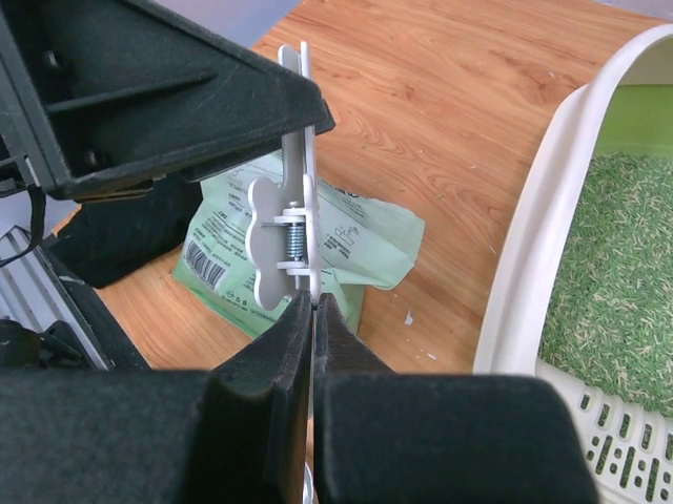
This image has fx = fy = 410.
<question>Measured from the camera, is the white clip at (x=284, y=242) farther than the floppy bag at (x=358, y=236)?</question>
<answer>No</answer>
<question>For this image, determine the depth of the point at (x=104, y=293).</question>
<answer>519 mm</answer>
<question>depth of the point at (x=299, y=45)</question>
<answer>633 mm</answer>
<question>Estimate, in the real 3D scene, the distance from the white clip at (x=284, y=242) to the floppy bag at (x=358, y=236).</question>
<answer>226 mm</answer>
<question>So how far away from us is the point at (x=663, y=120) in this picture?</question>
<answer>372 mm</answer>
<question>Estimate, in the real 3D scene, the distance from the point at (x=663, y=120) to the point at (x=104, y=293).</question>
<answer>637 mm</answer>
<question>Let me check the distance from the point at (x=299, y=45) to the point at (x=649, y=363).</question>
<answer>597 mm</answer>
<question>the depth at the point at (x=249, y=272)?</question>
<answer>396 mm</answer>
